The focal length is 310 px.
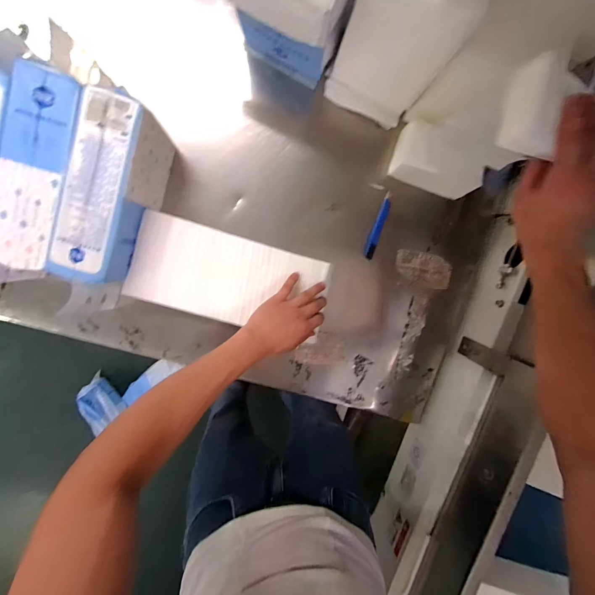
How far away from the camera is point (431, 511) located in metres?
0.652

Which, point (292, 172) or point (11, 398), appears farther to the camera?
point (11, 398)

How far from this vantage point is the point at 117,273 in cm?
51.5

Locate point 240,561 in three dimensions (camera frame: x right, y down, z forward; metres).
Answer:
(-0.074, 0.347, 0.411)

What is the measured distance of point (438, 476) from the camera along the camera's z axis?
2.163ft

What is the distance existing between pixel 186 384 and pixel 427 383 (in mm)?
543

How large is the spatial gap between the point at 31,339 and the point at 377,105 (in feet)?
5.762

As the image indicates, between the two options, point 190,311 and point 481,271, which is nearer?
point 190,311

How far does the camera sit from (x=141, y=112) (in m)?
0.457

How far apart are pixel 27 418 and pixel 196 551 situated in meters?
1.705

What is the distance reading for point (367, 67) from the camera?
51.5 centimetres

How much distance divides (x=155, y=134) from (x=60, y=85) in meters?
0.126

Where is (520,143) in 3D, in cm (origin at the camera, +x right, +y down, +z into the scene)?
(24.4, -16.8, 34.1)

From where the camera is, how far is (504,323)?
0.604 metres

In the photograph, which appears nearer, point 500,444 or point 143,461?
point 143,461

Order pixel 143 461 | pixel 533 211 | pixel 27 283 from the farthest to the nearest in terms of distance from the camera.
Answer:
pixel 27 283
pixel 533 211
pixel 143 461

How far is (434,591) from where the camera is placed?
60.1 centimetres

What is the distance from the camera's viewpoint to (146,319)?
636mm

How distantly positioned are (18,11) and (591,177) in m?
0.898

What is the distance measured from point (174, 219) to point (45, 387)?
1662 millimetres

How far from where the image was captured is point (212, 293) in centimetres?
56.7

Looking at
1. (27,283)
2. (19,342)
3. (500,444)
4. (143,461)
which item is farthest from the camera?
(19,342)

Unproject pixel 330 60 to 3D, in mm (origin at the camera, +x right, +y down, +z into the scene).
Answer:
(58, -422, 556)
